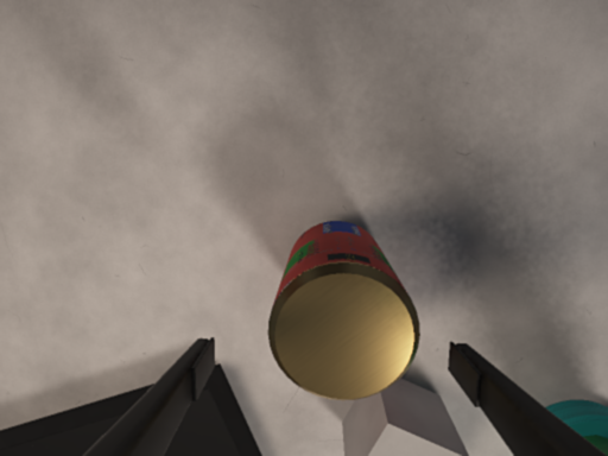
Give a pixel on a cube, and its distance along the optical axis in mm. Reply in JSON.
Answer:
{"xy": [400, 424], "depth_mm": 230}

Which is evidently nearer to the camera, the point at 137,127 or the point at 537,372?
the point at 137,127

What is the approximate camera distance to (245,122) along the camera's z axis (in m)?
0.250

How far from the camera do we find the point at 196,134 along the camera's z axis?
0.253 meters

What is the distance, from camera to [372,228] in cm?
26.1

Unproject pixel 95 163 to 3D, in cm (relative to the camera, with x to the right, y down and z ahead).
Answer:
(-16.2, -5.0, 26.2)

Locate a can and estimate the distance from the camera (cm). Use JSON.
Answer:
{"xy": [342, 316], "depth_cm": 15.9}

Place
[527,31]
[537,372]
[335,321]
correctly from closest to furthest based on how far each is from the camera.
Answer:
1. [335,321]
2. [527,31]
3. [537,372]

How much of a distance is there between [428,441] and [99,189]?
0.302 metres

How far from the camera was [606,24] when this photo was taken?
0.223 metres

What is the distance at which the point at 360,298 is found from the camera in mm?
157

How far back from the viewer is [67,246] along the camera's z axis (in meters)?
0.278

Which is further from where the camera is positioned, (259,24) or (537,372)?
(537,372)

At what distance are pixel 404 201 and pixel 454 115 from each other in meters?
0.069

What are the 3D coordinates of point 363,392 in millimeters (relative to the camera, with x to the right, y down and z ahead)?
(30, 81, 167)

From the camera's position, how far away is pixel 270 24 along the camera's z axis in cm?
23.5

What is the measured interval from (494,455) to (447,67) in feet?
1.066

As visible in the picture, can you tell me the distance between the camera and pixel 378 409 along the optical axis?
9.70 inches

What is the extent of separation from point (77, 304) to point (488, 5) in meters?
0.387
